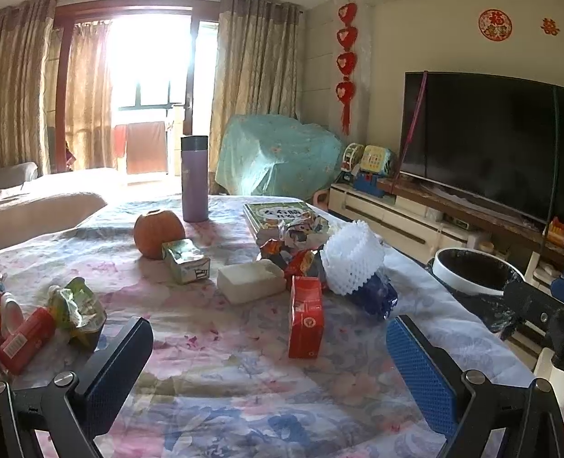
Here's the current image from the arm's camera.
Point to a purple flask. Not visible? Then just say "None". (x=194, y=178)
Between the spot at (x=462, y=229) and the white box located at (x=251, y=281), what's the distance in cm? Answer in a sentence. Not visible? Then just say "None". The real-world distance between the spot at (x=462, y=229) and the white box located at (x=251, y=281) is approximately 140.1 cm.
Verify: the spot at (x=82, y=244) has smaller depth from the camera than the spot at (x=380, y=191). Answer yes or no. yes
Can you estimate how far the spot at (x=145, y=186) is from the spot at (x=273, y=109) in cm? Answer in a sentence. Measured in 3D, the distance from the spot at (x=273, y=109) to the spot at (x=145, y=186) is 170.1 cm.
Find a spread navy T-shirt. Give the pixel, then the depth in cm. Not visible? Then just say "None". None
i need the depth for the red carton
(in cm) Answer in a sentence. Not visible? Then just say "None". In camera coordinates, the red carton has a depth of 27.0 cm.
